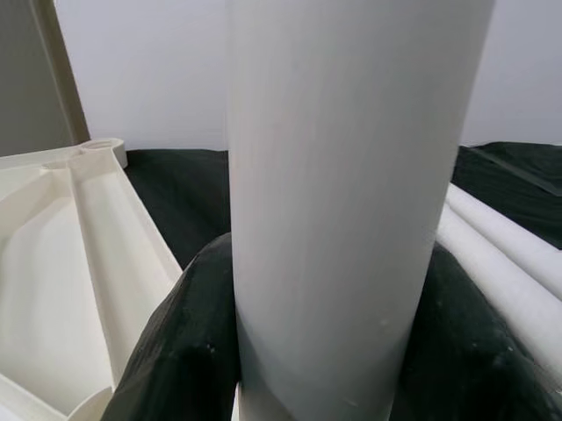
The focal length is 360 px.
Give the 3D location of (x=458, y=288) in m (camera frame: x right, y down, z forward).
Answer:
(0.031, 0.014, 0.061)

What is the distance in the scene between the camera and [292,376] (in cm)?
6.1

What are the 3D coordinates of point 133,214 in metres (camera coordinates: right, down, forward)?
(-0.150, 0.009, 0.361)

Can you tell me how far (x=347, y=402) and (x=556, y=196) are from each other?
45.3 centimetres

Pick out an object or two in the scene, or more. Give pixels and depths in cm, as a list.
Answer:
- tube (333, 175): 5.1 cm

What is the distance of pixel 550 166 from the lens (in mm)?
469

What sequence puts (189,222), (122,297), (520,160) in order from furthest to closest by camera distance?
(520,160), (189,222), (122,297)

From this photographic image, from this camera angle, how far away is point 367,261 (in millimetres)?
54

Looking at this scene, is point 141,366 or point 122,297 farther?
point 122,297

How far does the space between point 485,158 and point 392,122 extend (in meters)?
0.522

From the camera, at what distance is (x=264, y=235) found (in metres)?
0.055

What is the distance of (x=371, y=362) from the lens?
6.0 centimetres

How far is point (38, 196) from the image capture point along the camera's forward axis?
1.171 feet

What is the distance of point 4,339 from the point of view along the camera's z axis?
0.192m

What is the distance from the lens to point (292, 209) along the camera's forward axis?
5.3 cm

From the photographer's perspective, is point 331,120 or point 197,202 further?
point 197,202

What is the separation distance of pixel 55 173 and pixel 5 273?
167 mm
